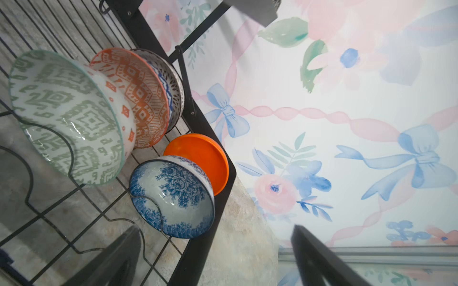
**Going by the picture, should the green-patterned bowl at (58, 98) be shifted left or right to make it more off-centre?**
left

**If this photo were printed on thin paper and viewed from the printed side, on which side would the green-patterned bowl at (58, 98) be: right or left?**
left

